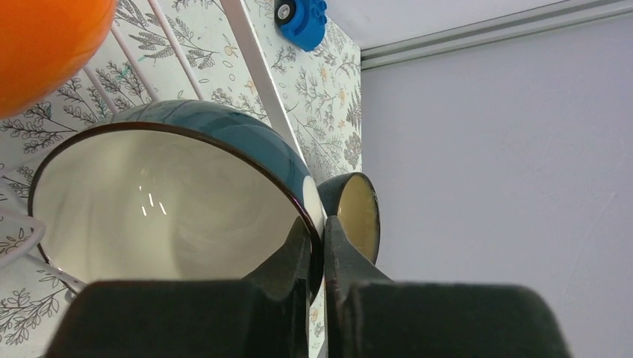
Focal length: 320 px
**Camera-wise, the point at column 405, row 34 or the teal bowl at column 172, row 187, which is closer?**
That's the teal bowl at column 172, row 187.

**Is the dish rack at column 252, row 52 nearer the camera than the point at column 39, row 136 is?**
Yep.

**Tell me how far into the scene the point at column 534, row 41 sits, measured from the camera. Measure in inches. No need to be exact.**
Maybe 18 inches.

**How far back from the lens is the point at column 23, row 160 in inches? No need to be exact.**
It's roughly 6 inches from the lens.

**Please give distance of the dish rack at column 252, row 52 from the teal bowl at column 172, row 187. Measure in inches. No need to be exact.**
Best guess: 3 inches.

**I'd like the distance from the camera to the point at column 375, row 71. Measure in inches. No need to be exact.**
Looks like 23 inches.

